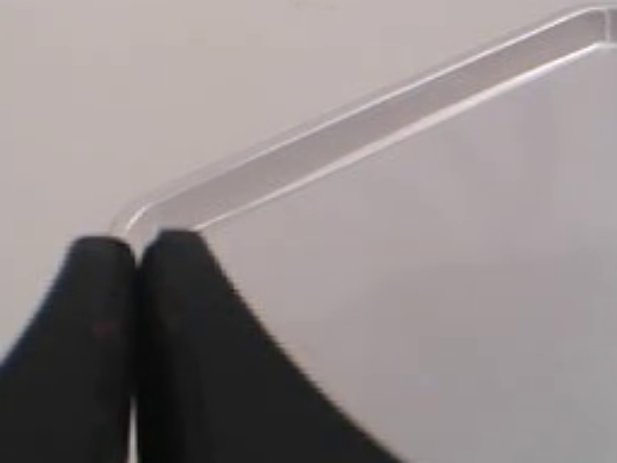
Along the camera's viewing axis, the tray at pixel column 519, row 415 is 14.0 inches out.
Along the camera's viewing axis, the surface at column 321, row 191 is 16.7 inches out.
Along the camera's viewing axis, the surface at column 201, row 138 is 17.5 inches out.
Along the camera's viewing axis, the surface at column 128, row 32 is 19.7 inches out.
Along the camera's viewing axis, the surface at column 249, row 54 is 19.3 inches out.
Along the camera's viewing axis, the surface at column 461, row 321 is 15.0 inches out.
